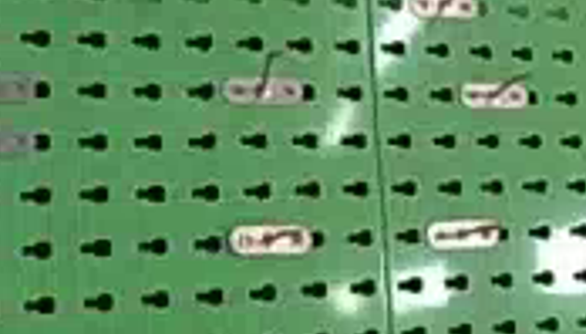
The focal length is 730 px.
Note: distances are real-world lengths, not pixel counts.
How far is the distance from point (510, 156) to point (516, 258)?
0.411 feet

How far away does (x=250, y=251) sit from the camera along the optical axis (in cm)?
80.6

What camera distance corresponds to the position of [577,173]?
0.893 meters

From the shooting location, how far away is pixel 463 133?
2.872ft

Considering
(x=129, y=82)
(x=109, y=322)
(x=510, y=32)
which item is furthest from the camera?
(x=510, y=32)

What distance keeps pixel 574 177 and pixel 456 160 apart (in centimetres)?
16.2

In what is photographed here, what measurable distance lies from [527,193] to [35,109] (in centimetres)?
56.5

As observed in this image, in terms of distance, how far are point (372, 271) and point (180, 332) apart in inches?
8.74

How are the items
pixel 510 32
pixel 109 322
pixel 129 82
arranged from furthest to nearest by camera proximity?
pixel 510 32
pixel 129 82
pixel 109 322

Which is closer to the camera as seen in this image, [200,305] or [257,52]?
[200,305]

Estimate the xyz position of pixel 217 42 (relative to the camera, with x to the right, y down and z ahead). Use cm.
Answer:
(-8.0, -13.7, 84.6)

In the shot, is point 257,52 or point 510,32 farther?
point 510,32

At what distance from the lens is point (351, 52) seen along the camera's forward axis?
88.5cm

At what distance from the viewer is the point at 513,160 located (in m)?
0.880

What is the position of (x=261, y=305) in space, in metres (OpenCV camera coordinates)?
(-0.033, 0.152, 0.796)

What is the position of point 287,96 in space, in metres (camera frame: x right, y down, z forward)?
(-0.002, -0.079, 0.848)

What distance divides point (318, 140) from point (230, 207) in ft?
0.417

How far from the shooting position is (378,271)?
82.4 cm

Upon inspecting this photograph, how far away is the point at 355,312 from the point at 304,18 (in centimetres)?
34.3

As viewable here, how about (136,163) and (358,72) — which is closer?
(136,163)

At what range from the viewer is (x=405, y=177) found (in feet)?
2.797

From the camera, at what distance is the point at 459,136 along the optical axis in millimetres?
874

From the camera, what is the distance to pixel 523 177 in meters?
0.879
